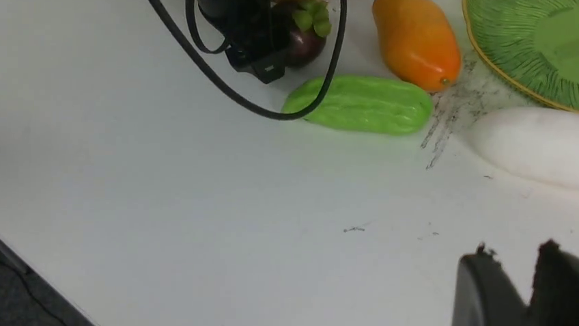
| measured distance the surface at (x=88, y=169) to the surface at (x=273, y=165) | 16.8cm |
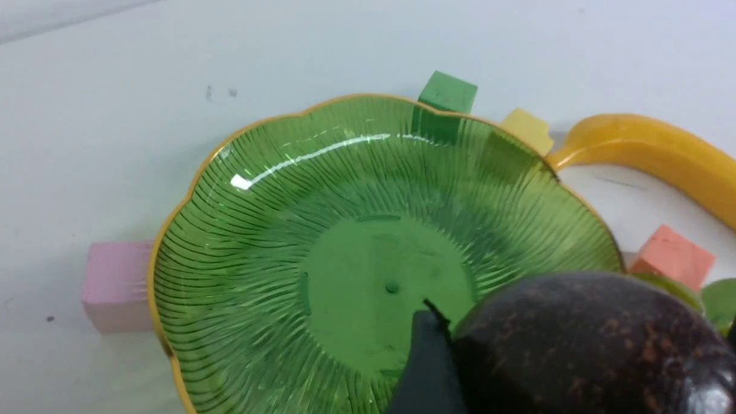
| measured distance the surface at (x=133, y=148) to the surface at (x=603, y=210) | 33.7cm |
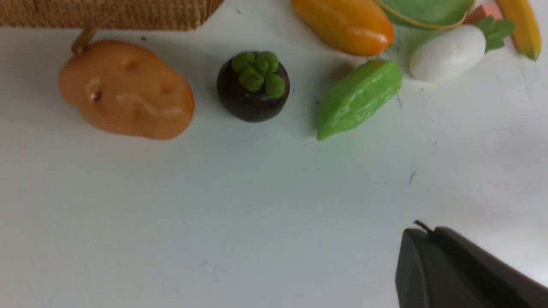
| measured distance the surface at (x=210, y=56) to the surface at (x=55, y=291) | 23.9cm |
